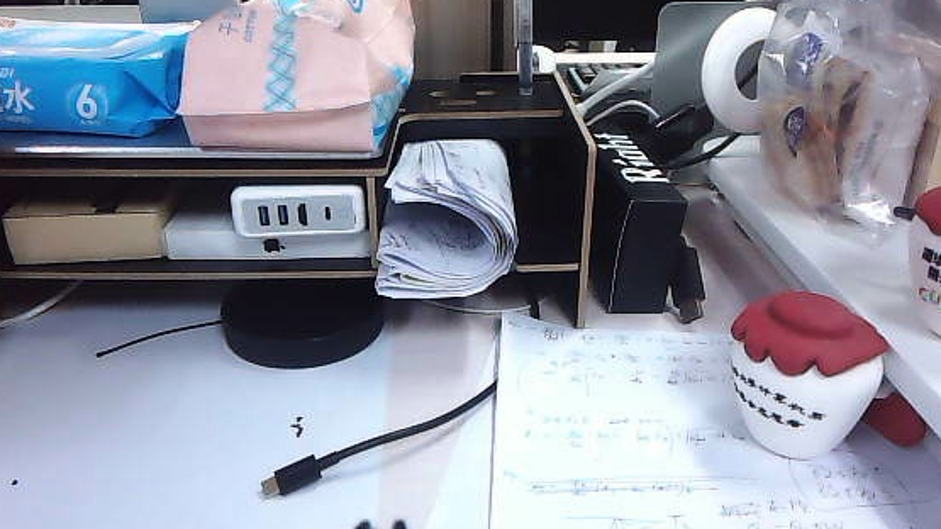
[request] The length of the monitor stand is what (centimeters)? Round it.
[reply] 9 centimetres
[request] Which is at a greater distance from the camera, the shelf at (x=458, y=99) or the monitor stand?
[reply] the shelf
